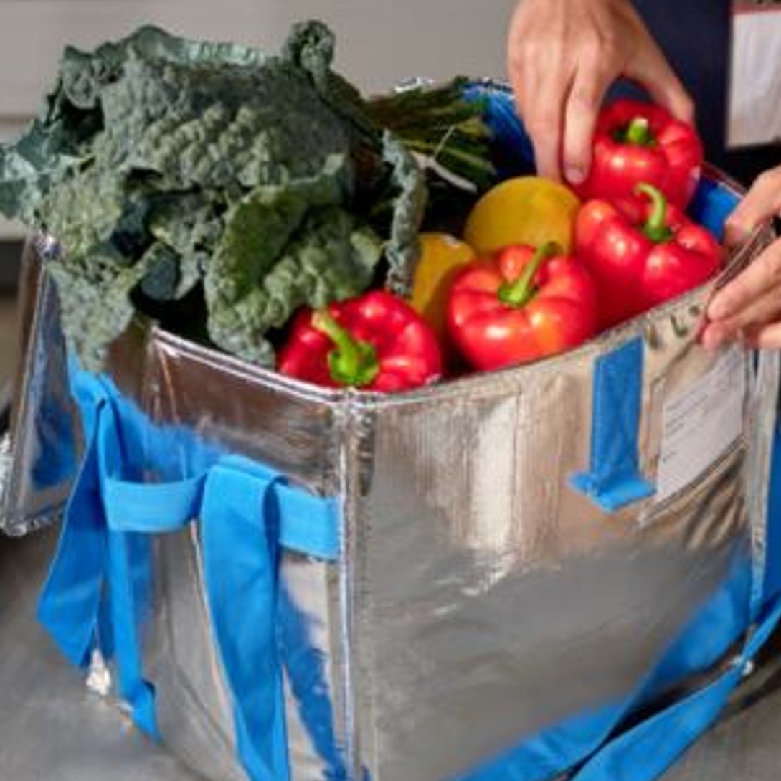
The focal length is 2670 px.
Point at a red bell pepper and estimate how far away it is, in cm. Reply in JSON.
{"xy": [361, 346], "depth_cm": 142.3}
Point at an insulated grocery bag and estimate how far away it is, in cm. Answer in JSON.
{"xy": [409, 567], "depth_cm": 144.2}
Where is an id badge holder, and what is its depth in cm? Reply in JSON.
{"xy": [778, 62], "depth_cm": 197.6}
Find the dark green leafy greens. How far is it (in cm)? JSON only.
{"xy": [225, 183], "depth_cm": 144.0}
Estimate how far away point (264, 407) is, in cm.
140.6
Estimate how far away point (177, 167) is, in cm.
143.4
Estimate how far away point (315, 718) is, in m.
1.49
